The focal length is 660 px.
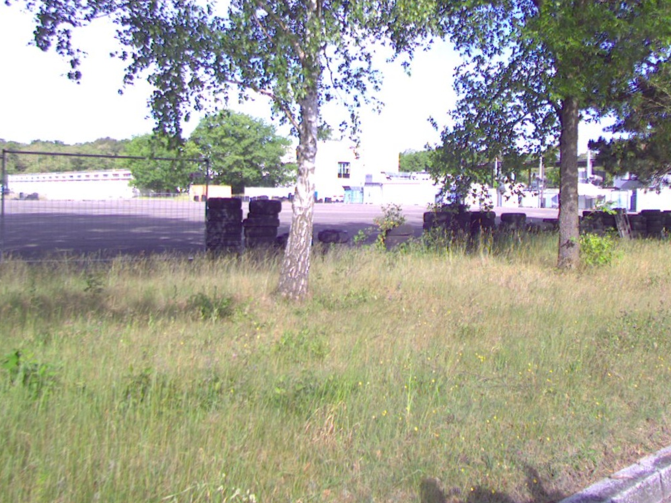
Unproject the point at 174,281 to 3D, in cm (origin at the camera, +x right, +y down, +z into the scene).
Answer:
(-205, 36, 852)

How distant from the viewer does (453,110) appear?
13668mm

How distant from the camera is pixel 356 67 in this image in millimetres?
9813

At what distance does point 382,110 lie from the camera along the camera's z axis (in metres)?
9.87

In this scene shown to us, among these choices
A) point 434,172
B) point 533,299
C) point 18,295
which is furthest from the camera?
point 434,172

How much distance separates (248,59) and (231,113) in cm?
70

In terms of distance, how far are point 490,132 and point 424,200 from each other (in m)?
2.46

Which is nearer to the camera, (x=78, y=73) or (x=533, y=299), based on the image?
(x=533, y=299)

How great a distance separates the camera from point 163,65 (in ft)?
24.7

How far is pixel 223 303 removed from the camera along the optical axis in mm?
6796

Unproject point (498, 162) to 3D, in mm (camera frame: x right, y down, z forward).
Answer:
(3279, -1727, 13015)

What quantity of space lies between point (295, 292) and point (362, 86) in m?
4.01

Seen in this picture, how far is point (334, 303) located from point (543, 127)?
6.34 metres

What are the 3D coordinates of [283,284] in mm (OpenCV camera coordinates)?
(-585, 356, 7488)

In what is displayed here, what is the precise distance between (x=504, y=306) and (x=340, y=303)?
5.88 feet

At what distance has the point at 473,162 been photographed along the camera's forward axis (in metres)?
13.4

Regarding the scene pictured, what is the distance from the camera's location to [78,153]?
11416mm

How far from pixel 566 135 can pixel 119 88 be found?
21.4 ft

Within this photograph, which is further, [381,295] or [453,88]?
[453,88]

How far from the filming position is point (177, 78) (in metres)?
7.36

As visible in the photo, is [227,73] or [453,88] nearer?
[227,73]

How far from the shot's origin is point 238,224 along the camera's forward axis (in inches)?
465

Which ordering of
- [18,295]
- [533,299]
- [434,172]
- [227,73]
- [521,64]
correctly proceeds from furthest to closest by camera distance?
[434,172]
[521,64]
[227,73]
[533,299]
[18,295]
